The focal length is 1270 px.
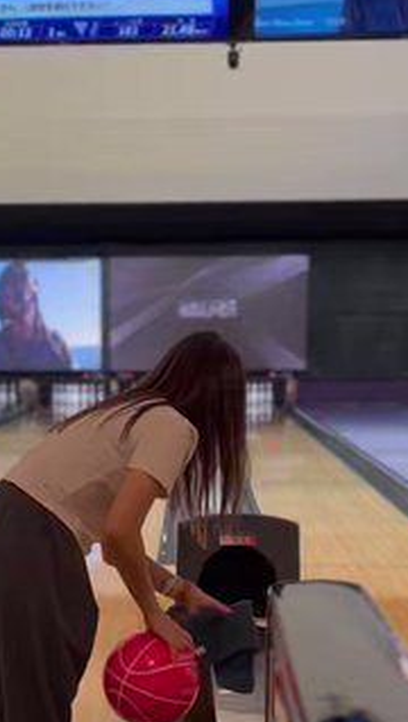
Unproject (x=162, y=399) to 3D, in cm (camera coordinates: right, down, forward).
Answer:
(-7, 6, 203)

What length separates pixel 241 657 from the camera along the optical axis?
115 inches

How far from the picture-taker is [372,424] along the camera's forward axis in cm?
1264

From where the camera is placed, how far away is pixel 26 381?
1463cm

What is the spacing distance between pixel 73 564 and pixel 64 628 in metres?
0.10

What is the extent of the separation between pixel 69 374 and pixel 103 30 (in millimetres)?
10139

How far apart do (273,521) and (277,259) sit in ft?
35.8

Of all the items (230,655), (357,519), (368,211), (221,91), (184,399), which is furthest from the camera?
(368,211)

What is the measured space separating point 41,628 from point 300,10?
229 cm

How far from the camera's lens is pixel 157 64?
27.2 feet

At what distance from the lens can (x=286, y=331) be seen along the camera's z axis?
45.7ft

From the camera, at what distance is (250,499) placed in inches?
279

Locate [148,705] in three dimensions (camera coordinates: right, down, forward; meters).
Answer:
(-0.10, 0.62, 2.26)

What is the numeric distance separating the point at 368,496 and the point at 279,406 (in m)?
7.11

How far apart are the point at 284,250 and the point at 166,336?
1538mm

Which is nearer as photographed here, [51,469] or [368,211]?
[51,469]

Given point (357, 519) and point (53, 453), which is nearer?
point (53, 453)

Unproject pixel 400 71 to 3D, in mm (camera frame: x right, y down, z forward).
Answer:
(1176, -1735, 8083)

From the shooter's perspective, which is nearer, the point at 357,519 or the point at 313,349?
the point at 357,519

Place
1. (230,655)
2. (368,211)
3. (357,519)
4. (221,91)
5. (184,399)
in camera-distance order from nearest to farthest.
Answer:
(184,399)
(230,655)
(357,519)
(221,91)
(368,211)

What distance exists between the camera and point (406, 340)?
14327 millimetres

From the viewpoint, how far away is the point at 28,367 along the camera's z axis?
1386 centimetres

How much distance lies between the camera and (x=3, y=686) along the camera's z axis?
1.94m
